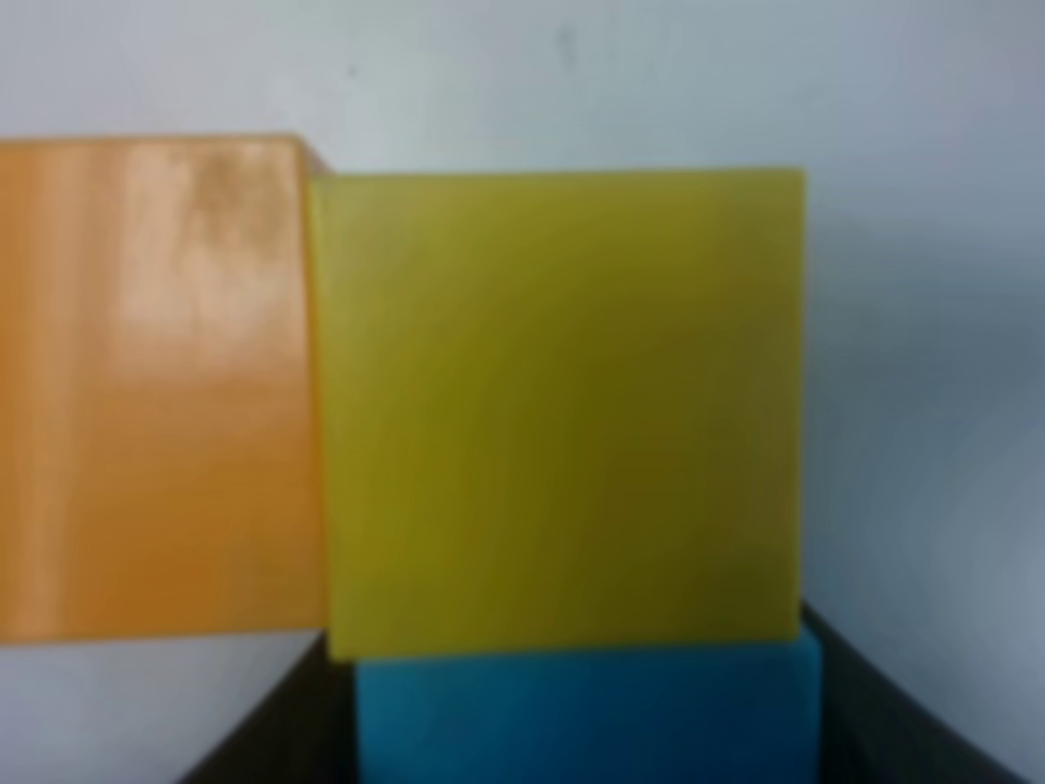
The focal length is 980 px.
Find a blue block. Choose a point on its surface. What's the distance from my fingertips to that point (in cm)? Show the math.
Where the fingertips would meet: at (557, 650), depth ≈ 12.0 cm
Blue block: at (588, 711), depth ≈ 8.8 cm
Ahead = object depth − fingertip depth = 8.8 − 12.0 = -3.2 cm
Right of the fingertips ≈ 0.2 cm
Down from the fingertips ≈ -0.3 cm
Straight-line distance = √(ahead² + right² + down²) = √((-3.2)² + 0.2² + (-0.3)²) = 3.2 cm
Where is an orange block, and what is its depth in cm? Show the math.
Position in the image: (155, 384)
Edges: (156, 140), (162, 635)
Size in the image = √((162 − 156)² + (635 − 140)²) = 495 px
True size ≈ 4.3 cm
Depth = focal length × true size / size in the image = 980 × 4.3 / 495 = 8.5 cm
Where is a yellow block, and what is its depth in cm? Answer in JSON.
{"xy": [564, 410], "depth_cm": 8.4}
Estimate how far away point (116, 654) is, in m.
0.12
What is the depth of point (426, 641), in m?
0.09
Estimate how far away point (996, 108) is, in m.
0.12
